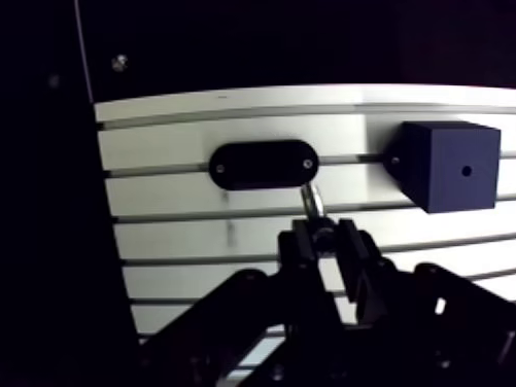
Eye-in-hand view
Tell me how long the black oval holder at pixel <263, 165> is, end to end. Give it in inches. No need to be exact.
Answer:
Roughly 4 in.
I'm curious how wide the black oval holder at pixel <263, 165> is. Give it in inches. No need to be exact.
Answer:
2 in
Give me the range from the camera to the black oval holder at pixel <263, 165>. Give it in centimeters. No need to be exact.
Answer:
37 cm from the camera.
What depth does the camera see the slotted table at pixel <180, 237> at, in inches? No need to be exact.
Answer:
Maybe 16 in.
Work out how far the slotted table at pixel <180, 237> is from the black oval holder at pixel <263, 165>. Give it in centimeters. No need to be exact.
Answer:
Estimated: 12 cm.
